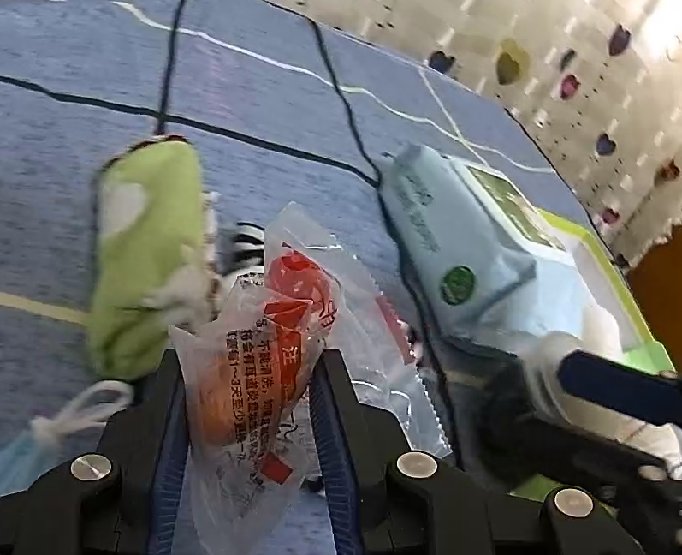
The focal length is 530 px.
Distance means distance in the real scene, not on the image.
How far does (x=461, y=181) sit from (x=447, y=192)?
12mm

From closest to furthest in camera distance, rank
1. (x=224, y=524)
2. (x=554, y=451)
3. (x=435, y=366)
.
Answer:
1. (x=224, y=524)
2. (x=554, y=451)
3. (x=435, y=366)

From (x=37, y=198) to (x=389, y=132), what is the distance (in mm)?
327

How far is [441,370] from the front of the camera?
29.2 centimetres

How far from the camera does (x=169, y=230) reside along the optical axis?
7.38 inches

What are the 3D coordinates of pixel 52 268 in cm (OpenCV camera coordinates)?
(-12.4, -0.2, 20.4)

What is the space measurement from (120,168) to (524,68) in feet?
2.413

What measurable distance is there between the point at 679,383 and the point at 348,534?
171mm

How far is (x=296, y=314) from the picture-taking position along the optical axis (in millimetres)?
116

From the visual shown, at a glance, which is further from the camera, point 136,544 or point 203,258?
point 203,258

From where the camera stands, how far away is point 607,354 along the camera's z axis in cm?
34.1

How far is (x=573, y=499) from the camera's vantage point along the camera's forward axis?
7.5cm

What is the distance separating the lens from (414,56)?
72.8 cm

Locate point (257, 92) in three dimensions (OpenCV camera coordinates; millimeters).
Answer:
(-63, -146, 395)

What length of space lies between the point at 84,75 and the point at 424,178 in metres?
0.238

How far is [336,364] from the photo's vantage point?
11.3 cm

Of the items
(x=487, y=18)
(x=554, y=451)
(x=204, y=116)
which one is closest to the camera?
(x=554, y=451)

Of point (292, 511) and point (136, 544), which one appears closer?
point (136, 544)

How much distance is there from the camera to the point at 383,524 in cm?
7.6

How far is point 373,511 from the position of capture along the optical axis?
0.077 meters

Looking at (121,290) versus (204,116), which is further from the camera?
(204,116)

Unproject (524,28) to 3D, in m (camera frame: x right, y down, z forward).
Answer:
(0.305, -0.378, 0.731)

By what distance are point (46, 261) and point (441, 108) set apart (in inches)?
20.03
